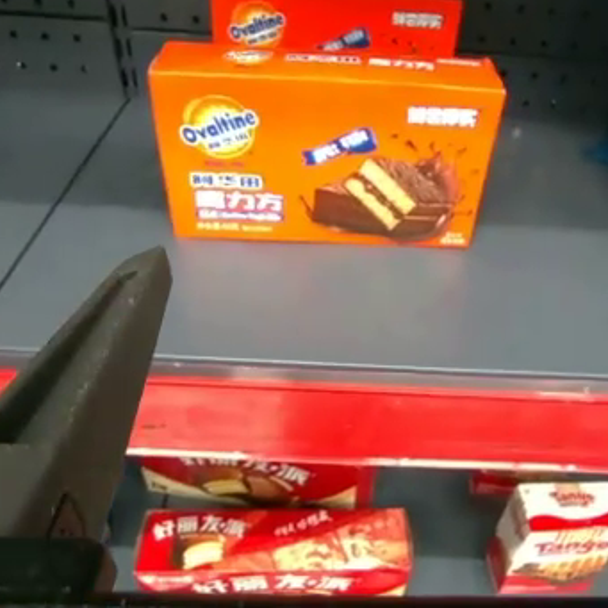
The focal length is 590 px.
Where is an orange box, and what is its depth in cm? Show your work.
Location: (325, 145)
Edge pixels: (157, 138), (488, 155)
Size in pixels = √((488 - 157)² + (155 - 138)²) = 331 px
Real size ≈ 17.9 cm
Distance = focal length × real size / size in pixels = 590 × 17.9 / 331 = 31.9 cm
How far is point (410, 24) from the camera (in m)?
0.424
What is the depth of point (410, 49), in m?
0.435
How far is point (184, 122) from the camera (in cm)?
29.7
